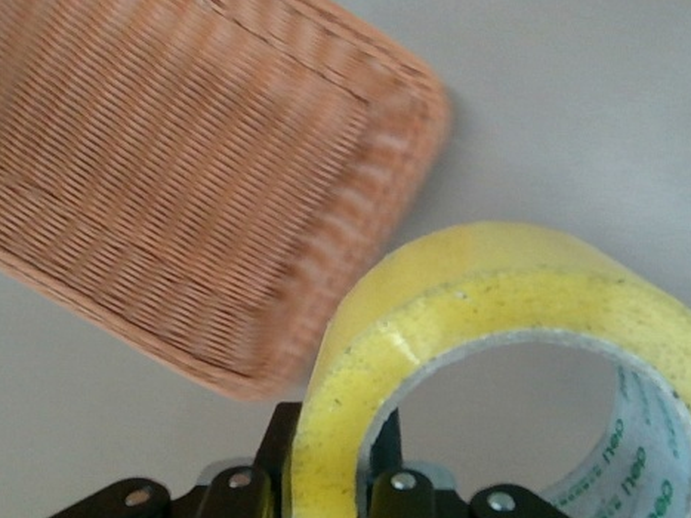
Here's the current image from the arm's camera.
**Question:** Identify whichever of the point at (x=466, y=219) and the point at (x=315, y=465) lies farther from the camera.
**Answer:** point at (x=466, y=219)

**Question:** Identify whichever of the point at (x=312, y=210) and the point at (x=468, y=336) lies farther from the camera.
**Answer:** point at (x=312, y=210)

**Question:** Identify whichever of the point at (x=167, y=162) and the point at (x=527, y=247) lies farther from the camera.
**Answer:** point at (x=167, y=162)

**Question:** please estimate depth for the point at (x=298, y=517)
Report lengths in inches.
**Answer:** 5.3

